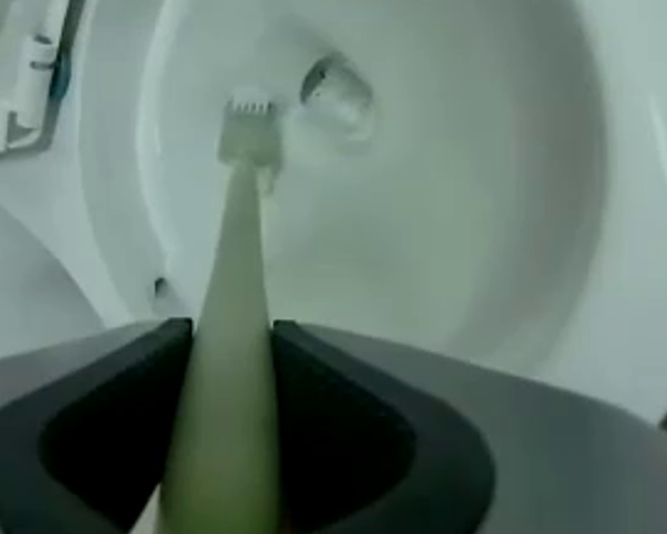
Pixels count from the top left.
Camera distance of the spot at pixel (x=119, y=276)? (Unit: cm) 25.9
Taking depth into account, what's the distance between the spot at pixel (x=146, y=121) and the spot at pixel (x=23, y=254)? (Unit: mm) 691
